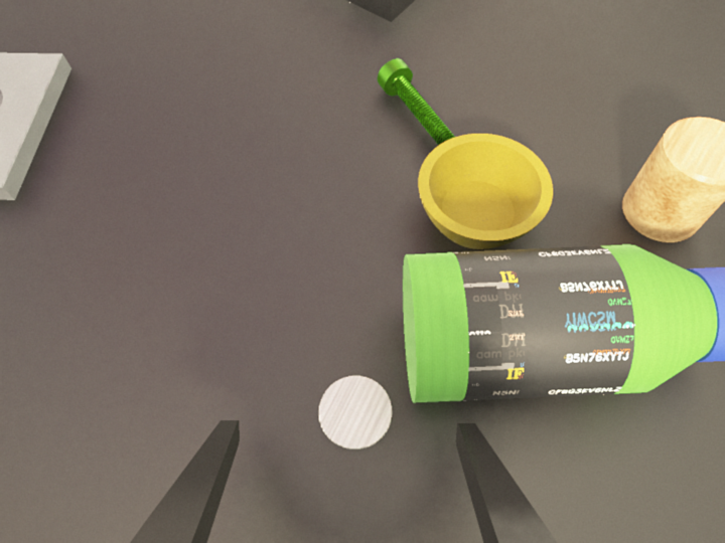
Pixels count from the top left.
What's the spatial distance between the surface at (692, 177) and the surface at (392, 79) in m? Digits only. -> 0.130
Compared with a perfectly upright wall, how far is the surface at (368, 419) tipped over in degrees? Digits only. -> 90
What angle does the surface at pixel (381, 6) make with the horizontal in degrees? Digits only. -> 90
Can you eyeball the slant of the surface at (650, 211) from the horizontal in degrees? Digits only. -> 90
